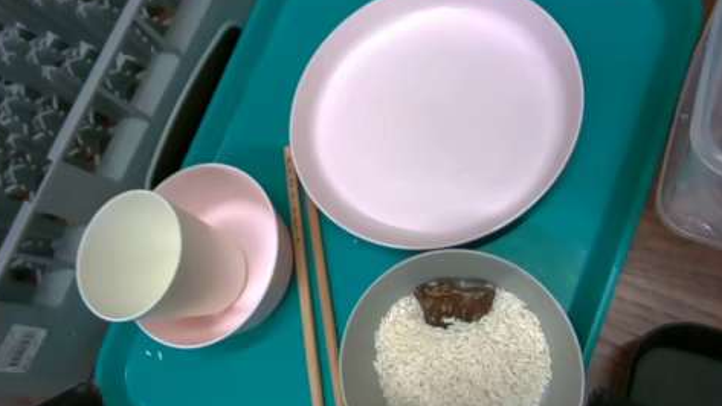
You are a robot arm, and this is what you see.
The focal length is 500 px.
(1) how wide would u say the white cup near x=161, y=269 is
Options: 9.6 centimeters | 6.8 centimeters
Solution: 6.8 centimeters
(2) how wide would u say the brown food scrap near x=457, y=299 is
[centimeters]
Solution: 2.2 centimeters
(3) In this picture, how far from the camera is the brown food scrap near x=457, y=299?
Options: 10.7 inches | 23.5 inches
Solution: 10.7 inches
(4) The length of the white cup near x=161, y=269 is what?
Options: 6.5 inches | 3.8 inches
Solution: 3.8 inches
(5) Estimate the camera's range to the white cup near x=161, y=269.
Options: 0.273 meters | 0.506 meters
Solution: 0.273 meters
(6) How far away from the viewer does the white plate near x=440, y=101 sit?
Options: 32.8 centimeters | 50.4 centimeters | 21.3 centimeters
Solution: 32.8 centimeters
